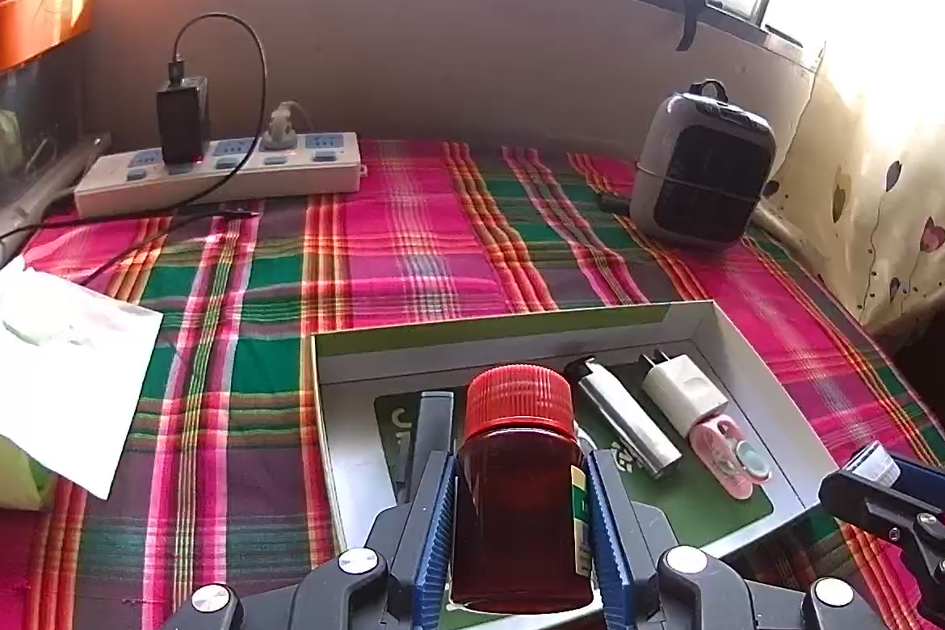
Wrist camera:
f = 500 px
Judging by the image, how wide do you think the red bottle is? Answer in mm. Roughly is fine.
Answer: 28 millimeters
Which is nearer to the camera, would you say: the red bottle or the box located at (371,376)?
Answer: the red bottle
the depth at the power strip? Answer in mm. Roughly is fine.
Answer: 358 millimeters
